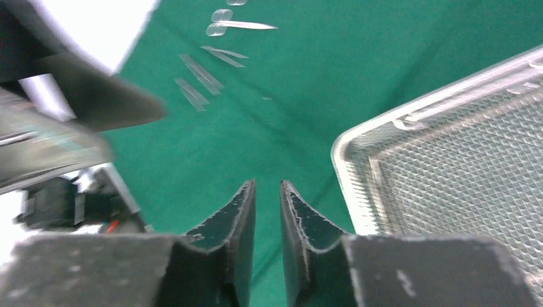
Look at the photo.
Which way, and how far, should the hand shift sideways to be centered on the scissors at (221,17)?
0.09 m left
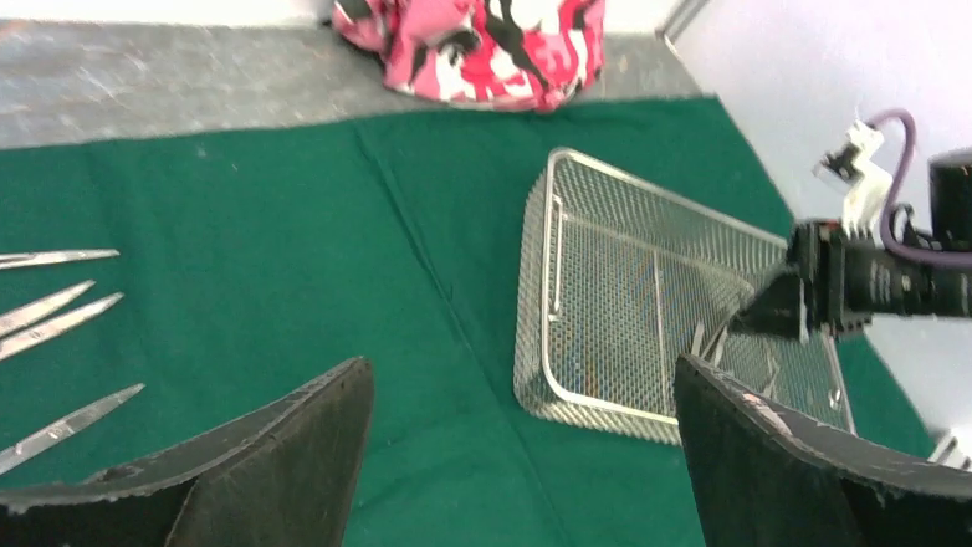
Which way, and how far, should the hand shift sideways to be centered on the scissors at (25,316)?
0.30 m left
